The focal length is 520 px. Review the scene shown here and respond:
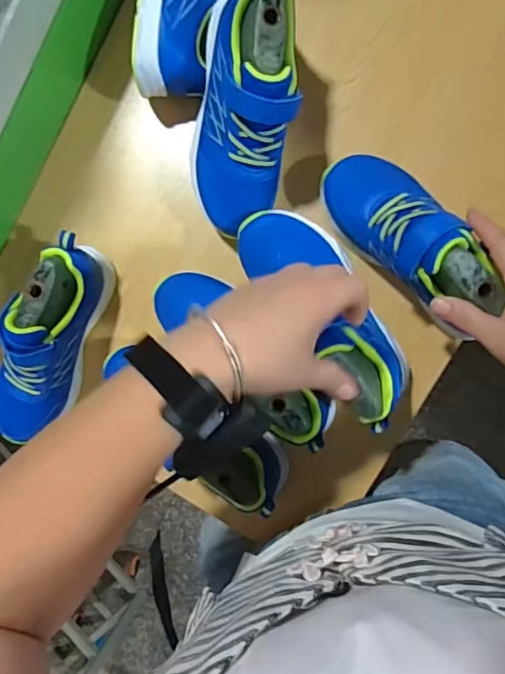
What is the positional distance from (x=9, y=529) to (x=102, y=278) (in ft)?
1.025

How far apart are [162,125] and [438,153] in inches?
10.92

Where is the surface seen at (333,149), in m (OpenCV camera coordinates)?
(0.079, -0.186, 0.528)

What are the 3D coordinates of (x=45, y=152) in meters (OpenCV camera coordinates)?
(-0.220, -0.195, 0.552)

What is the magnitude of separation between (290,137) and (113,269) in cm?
22.7

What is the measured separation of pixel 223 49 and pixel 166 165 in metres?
0.135

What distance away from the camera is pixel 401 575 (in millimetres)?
256

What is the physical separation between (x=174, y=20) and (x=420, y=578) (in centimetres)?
48.6

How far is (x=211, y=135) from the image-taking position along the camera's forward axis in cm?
47.4

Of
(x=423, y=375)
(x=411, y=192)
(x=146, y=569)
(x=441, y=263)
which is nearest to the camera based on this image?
(x=441, y=263)

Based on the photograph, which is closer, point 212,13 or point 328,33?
point 212,13

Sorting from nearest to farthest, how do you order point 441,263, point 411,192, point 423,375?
1. point 441,263
2. point 411,192
3. point 423,375

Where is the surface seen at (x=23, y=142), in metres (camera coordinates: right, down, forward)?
(-0.229, -0.194, 0.518)

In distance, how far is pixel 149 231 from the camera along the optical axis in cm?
55.1

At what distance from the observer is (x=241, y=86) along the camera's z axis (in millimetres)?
430

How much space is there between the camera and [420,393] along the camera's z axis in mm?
529

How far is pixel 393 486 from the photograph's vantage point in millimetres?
536

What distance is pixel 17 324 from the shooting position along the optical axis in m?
0.473

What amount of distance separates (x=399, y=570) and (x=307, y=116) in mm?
431

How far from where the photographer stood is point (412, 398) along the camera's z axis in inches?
20.92

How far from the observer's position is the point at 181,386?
311 mm

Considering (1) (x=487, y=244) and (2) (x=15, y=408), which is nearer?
(1) (x=487, y=244)
